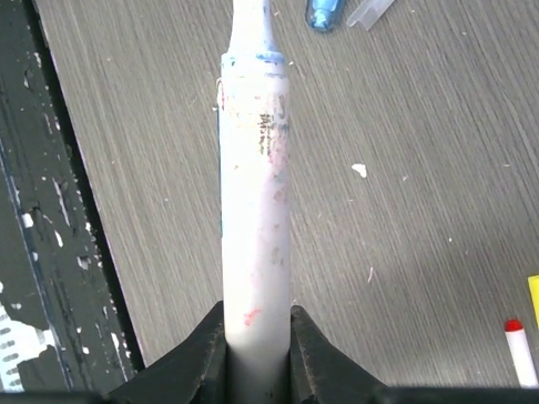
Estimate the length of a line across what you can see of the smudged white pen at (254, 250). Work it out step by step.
Actual span ≈ 1.4 cm
Opposite edges: (221, 251), (288, 250)
Apparent span = √((288 − 221)² + (251 − 250)²) = 67 px
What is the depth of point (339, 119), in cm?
29.8
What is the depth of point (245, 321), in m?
0.101
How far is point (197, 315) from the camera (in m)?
0.335
